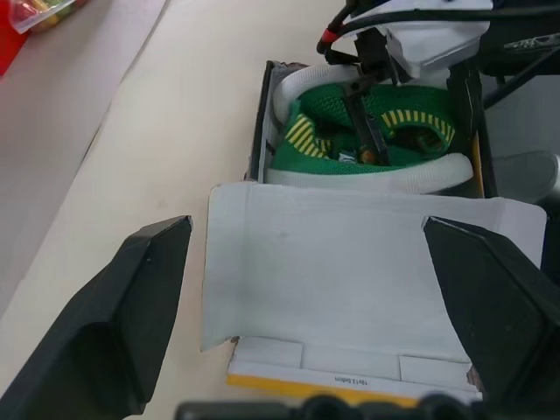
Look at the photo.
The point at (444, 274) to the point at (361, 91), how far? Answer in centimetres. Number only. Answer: 20.4
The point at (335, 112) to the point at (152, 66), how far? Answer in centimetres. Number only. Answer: 22.4
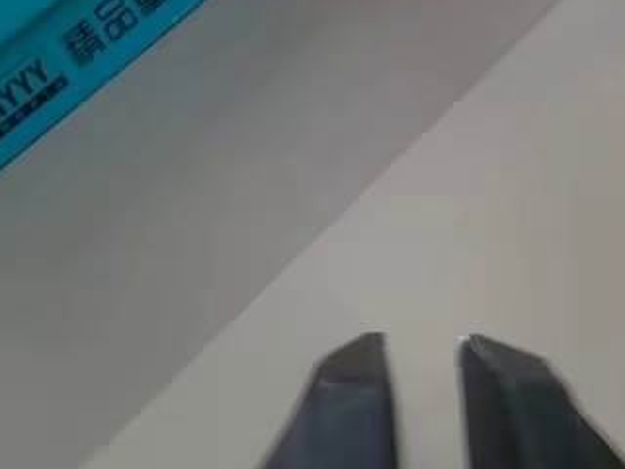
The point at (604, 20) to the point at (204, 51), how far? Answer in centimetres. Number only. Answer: 16.7
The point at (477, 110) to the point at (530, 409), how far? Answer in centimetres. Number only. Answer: 17.1
